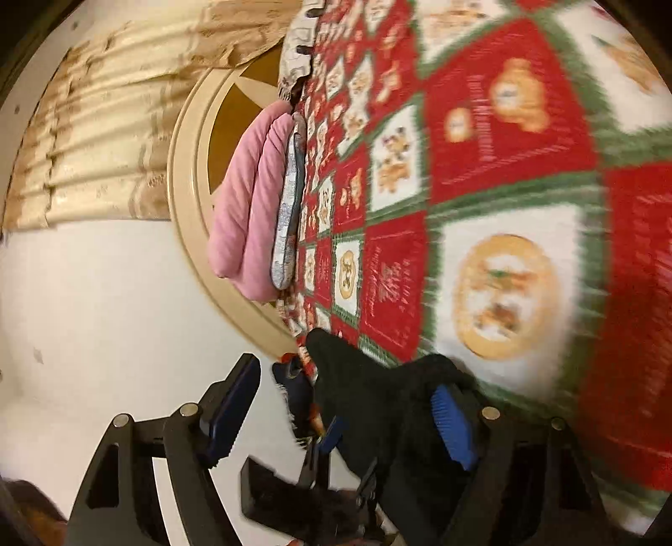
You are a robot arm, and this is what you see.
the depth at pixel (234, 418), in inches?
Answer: Roughly 3.1 inches.
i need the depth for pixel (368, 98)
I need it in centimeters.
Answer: I'd estimate 24.0 centimeters.
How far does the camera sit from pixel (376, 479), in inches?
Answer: Pixel (376, 479) sits about 7.4 inches away.
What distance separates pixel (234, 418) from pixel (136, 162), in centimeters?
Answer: I'd say 133.8 centimeters.
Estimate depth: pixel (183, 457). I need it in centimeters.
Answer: Roughly 5.3 centimeters.
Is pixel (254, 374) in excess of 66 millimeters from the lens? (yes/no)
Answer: Yes
